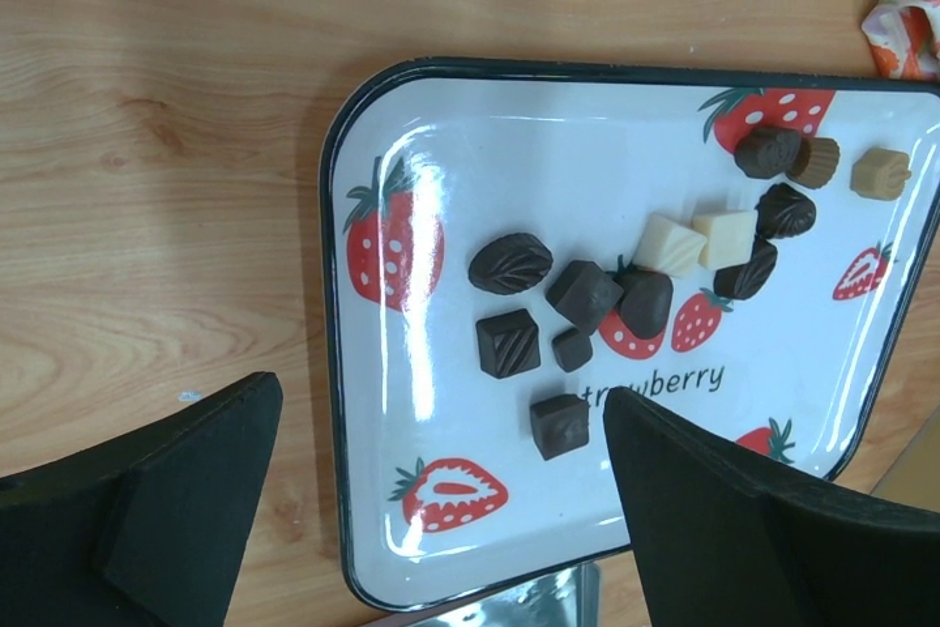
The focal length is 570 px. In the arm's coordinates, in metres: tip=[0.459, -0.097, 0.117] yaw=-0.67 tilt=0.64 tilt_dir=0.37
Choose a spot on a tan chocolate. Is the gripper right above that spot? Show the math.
Tan chocolate: at (880, 175)
Going straight down, the gripper lands at: (364, 294)
Error right in the image ≈ 0.275 m
Error up in the image ≈ 0.046 m
Image right, in the arm's axes = (cos(yaw), sin(yaw)) = (cos(-0.67), sin(-0.67)) = (0.784, -0.621)
Image up, in the arm's axes = (-sin(yaw), cos(yaw)) = (0.621, 0.784)
Move = error right * image right + error up * image up = 0.275 * (0.784, -0.621) + 0.046 * (0.621, 0.784) = (0.244, -0.135) m
Target = tip + move = (0.459, -0.097) + (0.244, -0.135) = (0.703, -0.232) m
Length of the move = sqrt(0.244^2 + (-0.135)^2) = 0.279 m
Lined up (within 0.02 m)? 0.279 >= 0.02, so no
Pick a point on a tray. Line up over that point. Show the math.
Tray: at (545, 149)
Going straight down, the gripper lands at: (364, 294)
Error right in the image ≈ 0.079 m
Error up in the image ≈ 0.058 m
Image right, in the arm's axes = (cos(yaw), sin(yaw)) = (cos(-0.67), sin(-0.67)) = (0.784, -0.621)
Image up, in the arm's axes = (-sin(yaw), cos(yaw)) = (0.621, 0.784)
Move = error right * image right + error up * image up = 0.079 * (0.784, -0.621) + 0.058 * (0.621, 0.784) = (0.098, -0.004) m
Target = tip + move = (0.459, -0.097) + (0.098, -0.004) = (0.557, -0.101) m
Length of the move = sqrt(0.098^2 + (-0.004)^2) = 0.098 m
Lined up to begin with (within 0.02 m)? 0.098 >= 0.02, so no
